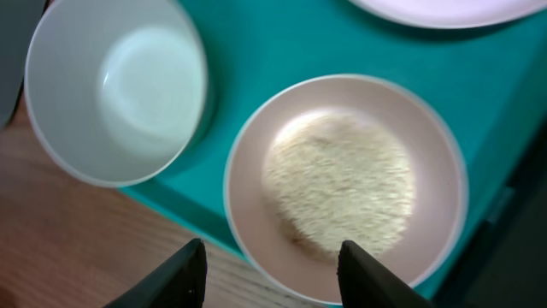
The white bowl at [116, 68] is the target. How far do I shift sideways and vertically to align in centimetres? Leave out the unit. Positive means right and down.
[-12, -4]
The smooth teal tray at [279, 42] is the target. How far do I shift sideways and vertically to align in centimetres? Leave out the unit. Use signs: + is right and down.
[+1, -6]
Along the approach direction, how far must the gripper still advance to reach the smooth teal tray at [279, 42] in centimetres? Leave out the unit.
13
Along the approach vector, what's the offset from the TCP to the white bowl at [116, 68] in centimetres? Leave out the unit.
14
